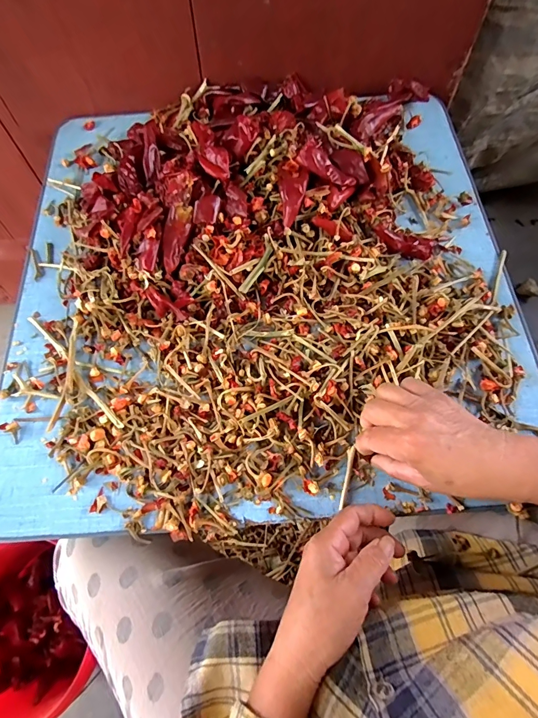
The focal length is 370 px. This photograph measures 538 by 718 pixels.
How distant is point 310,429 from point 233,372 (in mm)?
96

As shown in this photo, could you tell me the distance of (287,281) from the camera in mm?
414

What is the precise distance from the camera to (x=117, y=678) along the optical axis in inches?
13.47

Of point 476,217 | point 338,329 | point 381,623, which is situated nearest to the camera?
point 381,623

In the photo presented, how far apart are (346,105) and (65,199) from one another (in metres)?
0.389

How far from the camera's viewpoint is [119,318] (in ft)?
1.333

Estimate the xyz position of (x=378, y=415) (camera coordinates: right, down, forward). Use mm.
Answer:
(94, 49, 316)

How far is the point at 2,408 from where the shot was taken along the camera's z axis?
38.3cm

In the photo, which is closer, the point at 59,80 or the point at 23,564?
the point at 59,80

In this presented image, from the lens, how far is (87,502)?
344 millimetres

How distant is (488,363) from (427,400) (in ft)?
0.405

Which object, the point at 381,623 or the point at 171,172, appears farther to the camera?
the point at 171,172

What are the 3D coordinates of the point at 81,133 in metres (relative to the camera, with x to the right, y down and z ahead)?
(-0.270, -0.324, 0.531)

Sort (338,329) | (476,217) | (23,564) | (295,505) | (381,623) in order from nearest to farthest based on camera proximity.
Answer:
(381,623) < (295,505) < (338,329) < (476,217) < (23,564)

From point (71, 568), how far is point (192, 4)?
0.664 metres

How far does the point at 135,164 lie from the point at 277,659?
50.1 centimetres

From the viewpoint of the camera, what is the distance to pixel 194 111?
0.506 m

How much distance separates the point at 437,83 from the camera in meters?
0.541

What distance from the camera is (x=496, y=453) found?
0.909 feet

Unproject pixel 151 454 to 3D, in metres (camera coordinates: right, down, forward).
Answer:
(-0.111, 0.090, 0.349)

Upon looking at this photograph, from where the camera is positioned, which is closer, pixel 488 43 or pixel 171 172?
pixel 171 172

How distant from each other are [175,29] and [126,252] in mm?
310

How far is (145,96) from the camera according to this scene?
54.3 cm
